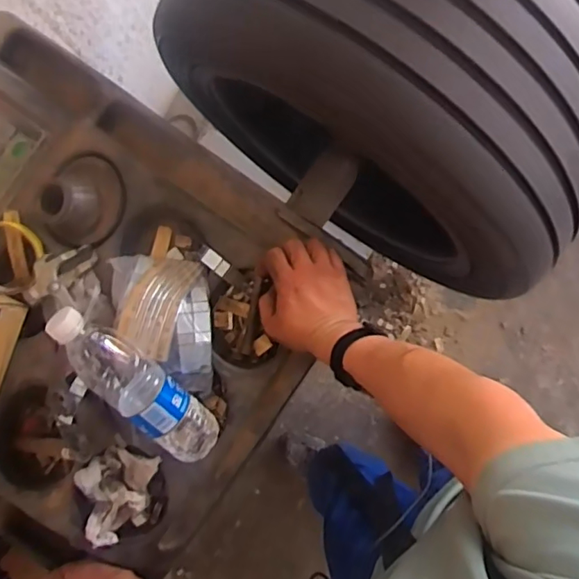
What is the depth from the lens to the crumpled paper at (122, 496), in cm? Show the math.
Edge pixels: (114, 445), (114, 544)
Physical size parallel to the image plane ~ 11.4 cm
Size in the image = 544 - 445 = 99 px
Focal length ~ 540 px
Depth = focal length * physical size / size in the image = 540 * 11.4 / 99 = 62.2 cm
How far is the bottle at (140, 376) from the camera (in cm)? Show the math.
Edge pixels: (51, 316), (210, 450)
Physical size parallel to the image plane ~ 22.2 cm
Size in the image = sqrt((210 - 51)**2 + (450 - 316)**2) = 208 px
Depth = focal length * physical size / size in the image = 540 * 22.2 / 208 = 57.6 cm
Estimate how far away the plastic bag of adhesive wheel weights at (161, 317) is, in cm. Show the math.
Edge pixels: (186, 259), (187, 390)
Physical size parallel to the image plane ~ 15.2 cm
Size in the image = sqrt((187 - 186)**2 + (390 - 259)**2) = 131 px
Depth = focal length * physical size / size in the image = 540 * 15.2 / 131 = 62.7 cm
